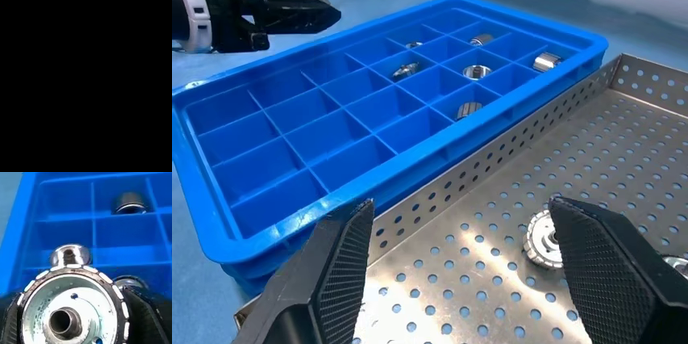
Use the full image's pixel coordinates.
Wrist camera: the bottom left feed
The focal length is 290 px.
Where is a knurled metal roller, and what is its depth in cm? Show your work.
Location: (71, 326)
Opposite edges: (18, 328), (129, 326)
Span in the image = √((129 − 18)² + (328 − 326)²) = 111 px
Actual span ≈ 3.2 cm
Depth = focal length × actual span / span in the image = 290 × 3.2 / 111 = 8.4 cm
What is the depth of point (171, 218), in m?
0.221
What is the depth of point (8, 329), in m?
0.077
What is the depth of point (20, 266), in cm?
19.7
